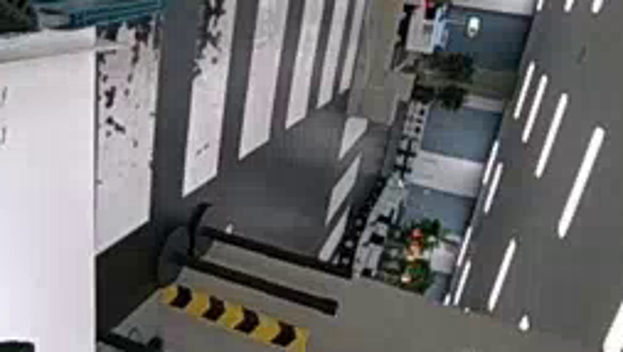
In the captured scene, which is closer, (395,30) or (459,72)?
(395,30)

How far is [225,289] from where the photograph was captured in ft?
9.031

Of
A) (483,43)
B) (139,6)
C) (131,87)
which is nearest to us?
(139,6)

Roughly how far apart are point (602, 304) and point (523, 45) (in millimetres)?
9962

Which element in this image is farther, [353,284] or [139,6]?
[353,284]

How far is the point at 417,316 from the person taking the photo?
2953 mm

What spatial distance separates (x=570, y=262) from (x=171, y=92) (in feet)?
15.541

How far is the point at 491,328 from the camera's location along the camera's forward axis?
297.1 cm

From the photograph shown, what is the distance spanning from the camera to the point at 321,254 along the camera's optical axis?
7.549 meters

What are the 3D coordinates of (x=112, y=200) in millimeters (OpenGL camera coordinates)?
(-793, -98, -2037)

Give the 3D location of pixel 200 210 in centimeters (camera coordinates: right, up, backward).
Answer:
(-62.4, -19.3, -293.5)

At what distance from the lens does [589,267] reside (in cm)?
507.7

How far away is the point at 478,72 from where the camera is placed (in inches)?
535.67

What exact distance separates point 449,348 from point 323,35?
2.852 metres

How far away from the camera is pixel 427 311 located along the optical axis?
9.935ft

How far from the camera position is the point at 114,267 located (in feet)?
7.127

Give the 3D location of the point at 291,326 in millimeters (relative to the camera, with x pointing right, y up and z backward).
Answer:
(-101, -724, -2567)

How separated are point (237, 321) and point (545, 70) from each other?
30.141 feet

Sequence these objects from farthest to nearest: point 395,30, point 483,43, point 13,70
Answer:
point 483,43, point 395,30, point 13,70

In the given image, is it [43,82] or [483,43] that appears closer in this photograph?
[43,82]

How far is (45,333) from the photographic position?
23.88 inches

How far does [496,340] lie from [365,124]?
5752 millimetres

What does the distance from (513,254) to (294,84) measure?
18.204 feet
